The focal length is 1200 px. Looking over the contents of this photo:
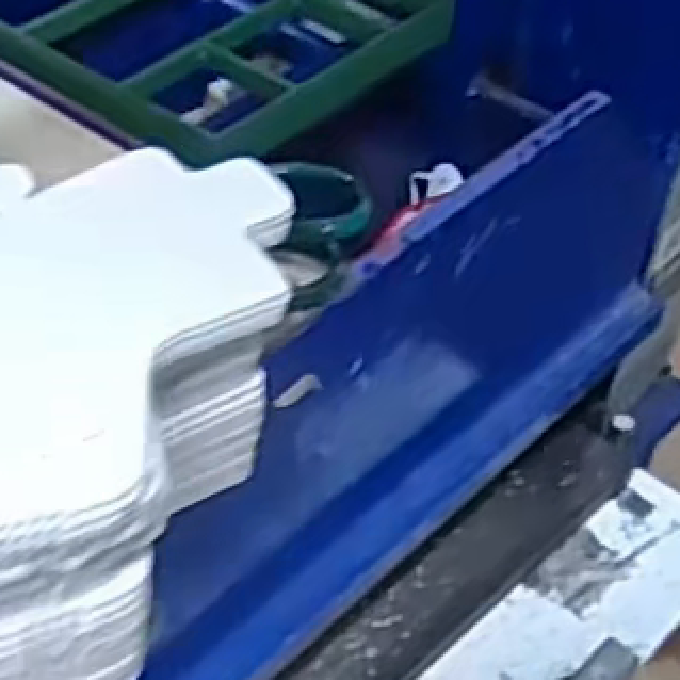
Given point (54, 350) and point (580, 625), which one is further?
point (580, 625)

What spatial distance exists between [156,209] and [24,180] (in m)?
0.055

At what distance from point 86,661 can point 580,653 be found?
50.7cm

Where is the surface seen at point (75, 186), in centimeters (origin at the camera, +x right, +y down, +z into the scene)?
(-9.3, -5.4, 42.2)

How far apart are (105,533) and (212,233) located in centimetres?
12.4

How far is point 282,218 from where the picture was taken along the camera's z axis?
0.411 m

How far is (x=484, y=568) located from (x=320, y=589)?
20.5cm

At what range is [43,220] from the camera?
1.344ft

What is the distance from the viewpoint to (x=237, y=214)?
0.407m

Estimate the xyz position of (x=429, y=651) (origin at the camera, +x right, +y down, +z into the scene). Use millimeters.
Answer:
(59, 203, 775)

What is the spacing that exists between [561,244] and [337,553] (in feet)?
0.906

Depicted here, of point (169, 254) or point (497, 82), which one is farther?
point (497, 82)

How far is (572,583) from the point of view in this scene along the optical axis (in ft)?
2.753

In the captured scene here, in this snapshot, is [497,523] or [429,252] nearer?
[429,252]

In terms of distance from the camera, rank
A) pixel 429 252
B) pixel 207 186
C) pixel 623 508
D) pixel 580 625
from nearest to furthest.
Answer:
pixel 207 186, pixel 429 252, pixel 580 625, pixel 623 508

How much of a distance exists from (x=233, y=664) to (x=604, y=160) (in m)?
0.404

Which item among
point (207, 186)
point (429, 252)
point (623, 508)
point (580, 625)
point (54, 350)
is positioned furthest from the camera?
point (623, 508)

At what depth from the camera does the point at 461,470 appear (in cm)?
71.8

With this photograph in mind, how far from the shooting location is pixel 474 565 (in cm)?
81.0

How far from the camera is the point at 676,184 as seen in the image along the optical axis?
805 millimetres

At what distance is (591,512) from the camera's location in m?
0.880

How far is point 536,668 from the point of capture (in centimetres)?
77.8

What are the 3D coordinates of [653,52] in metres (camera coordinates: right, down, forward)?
(0.186, -0.171, 0.763)
